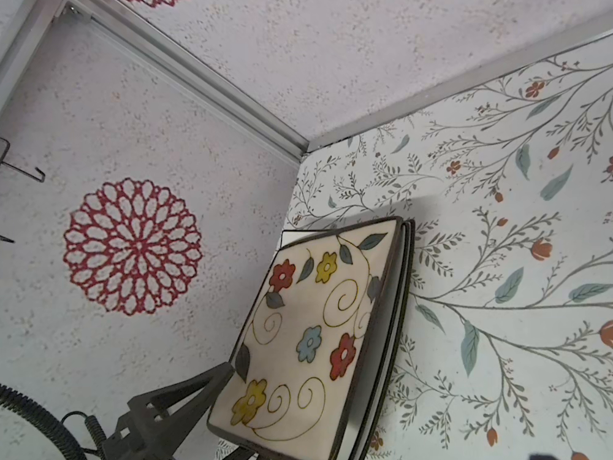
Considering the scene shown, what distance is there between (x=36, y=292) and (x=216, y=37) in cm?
36.3

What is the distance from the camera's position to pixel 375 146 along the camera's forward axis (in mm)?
516

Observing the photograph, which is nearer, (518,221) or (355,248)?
(518,221)

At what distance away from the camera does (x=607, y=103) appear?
296 mm

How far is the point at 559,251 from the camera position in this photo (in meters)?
0.283

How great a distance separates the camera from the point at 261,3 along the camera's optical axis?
1.582 ft

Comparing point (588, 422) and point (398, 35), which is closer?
point (588, 422)

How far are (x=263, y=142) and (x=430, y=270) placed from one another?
0.409 metres

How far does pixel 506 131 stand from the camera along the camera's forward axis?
14.26 inches

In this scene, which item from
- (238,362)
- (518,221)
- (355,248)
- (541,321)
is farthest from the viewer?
(238,362)

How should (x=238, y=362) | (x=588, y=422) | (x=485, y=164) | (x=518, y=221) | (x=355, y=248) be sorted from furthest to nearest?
(x=238, y=362)
(x=355, y=248)
(x=485, y=164)
(x=518, y=221)
(x=588, y=422)

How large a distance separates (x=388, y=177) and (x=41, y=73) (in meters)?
0.428

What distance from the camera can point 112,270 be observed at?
0.553 m

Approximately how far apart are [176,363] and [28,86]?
36.6 centimetres

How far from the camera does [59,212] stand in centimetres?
52.8

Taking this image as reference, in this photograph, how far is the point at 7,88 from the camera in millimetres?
480

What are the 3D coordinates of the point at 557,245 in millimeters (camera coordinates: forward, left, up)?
(285, -184, -11)

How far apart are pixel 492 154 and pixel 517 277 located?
0.118 metres

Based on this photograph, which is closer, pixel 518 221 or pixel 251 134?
pixel 518 221

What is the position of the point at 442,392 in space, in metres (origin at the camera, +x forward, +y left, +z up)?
(0.314, -0.109, -0.121)

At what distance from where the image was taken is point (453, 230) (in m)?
0.366

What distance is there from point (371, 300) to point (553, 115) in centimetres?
21.2

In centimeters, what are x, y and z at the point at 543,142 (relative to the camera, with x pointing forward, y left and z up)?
(32.8, -19.8, 6.7)
